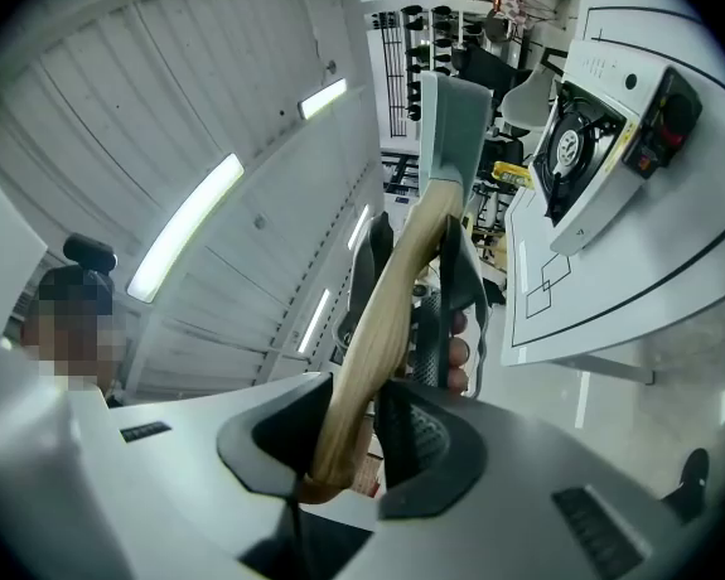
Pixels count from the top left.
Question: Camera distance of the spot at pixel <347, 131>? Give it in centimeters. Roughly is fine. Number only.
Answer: 296

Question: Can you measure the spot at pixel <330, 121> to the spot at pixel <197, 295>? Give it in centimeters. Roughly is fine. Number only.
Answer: 315

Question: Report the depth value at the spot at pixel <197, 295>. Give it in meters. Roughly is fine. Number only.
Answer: 1.49

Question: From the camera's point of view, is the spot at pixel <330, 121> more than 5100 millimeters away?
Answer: Nope

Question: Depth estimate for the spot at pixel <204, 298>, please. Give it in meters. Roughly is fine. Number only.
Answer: 1.58

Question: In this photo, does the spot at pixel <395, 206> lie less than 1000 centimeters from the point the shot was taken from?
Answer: Yep

